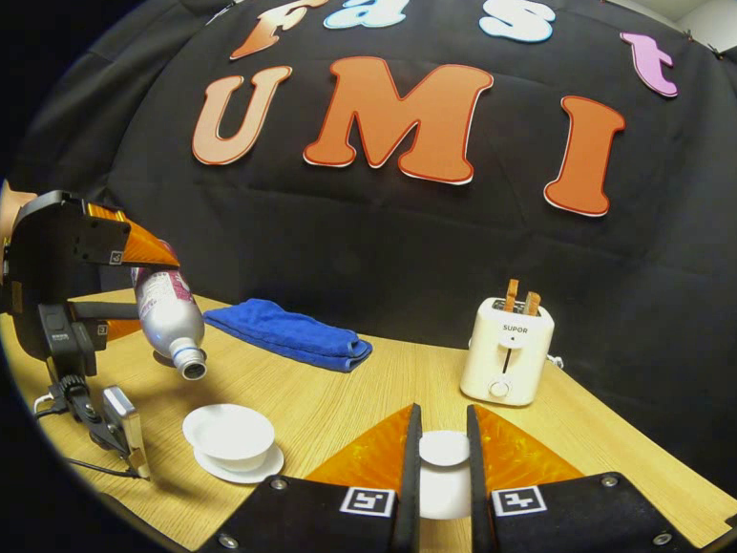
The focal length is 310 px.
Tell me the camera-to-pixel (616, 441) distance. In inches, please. Roughly 9.8 in from the viewpoint.
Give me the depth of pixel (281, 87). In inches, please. Close to 23.9 in.
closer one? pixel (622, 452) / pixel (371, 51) That's pixel (622, 452).
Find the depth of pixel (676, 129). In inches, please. The camera is 13.4 in from pixel (676, 129).
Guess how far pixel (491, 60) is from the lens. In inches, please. It's 18.3 in away.
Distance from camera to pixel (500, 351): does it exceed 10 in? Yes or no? yes
